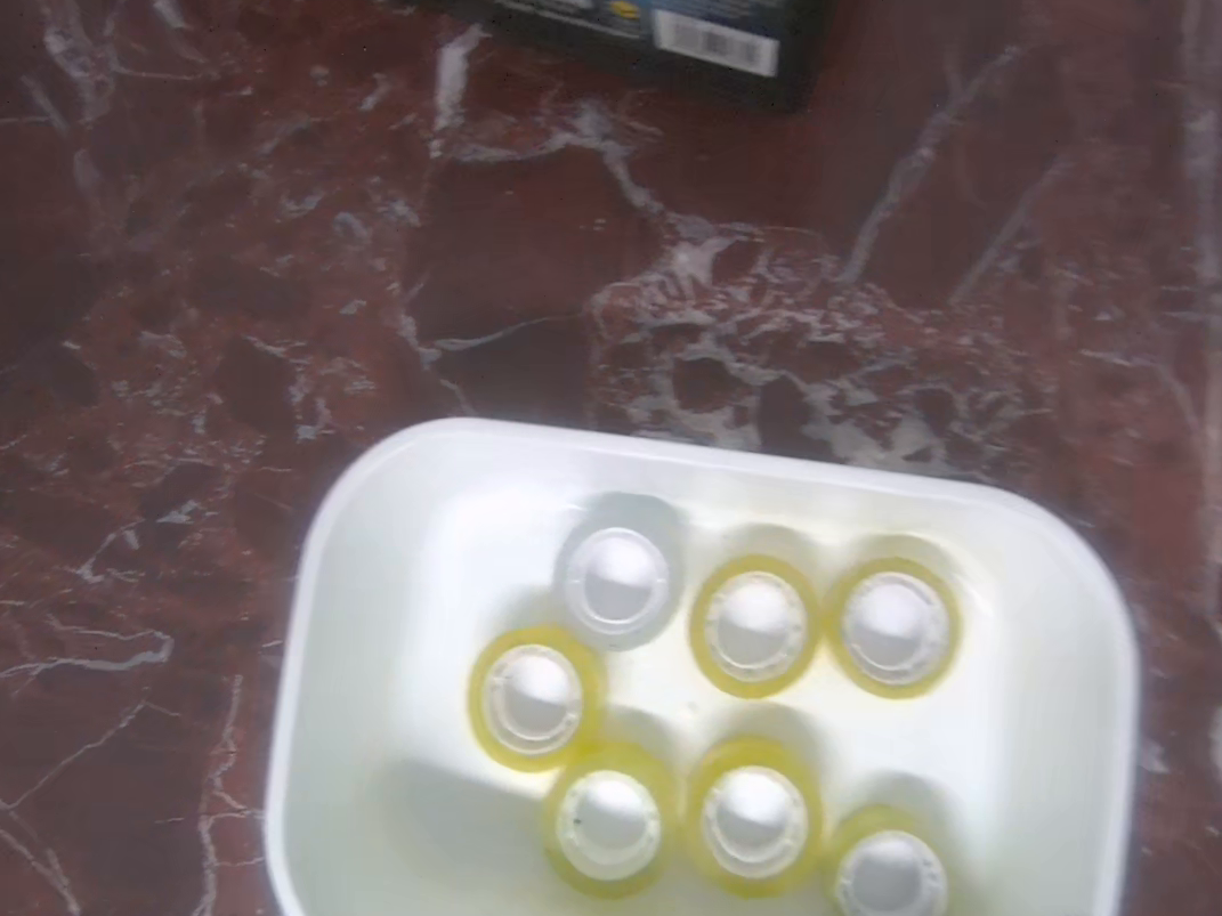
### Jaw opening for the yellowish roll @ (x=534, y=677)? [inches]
1.9

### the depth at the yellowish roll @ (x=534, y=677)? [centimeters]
29.3

